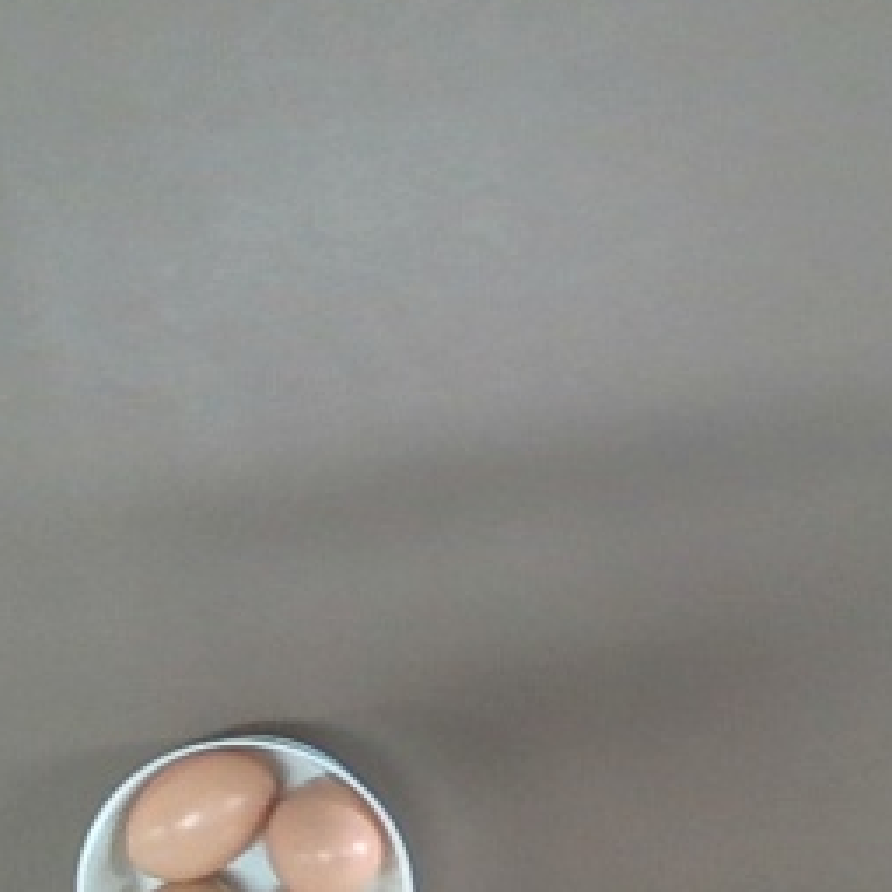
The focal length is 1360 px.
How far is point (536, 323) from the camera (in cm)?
49.4
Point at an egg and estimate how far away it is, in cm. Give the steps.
Location: (197, 813)
Edges: (142, 870), (256, 756)
Apparent size = √((256 − 142)² + (870 − 756)²) = 161 px
True size ≈ 5.8 cm
Distance from the camera = focal length × true size / apparent size = 1360 × 5.8 / 161 = 49.0 cm
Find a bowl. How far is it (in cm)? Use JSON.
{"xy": [110, 890], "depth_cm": 50.1}
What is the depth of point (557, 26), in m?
0.475
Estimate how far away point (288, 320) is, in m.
0.490
